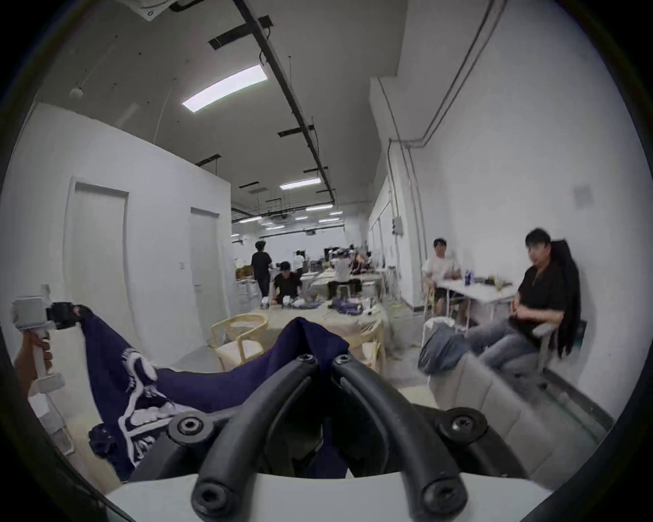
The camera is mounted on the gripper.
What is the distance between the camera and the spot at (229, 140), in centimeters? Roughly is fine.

490 centimeters.

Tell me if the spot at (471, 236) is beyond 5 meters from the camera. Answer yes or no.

No.

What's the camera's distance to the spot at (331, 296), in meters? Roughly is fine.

5.28 meters.

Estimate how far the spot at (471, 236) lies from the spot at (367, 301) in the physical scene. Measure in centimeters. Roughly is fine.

171 centimeters.

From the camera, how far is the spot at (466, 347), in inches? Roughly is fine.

22 inches.

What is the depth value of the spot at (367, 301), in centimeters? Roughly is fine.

237 centimeters.

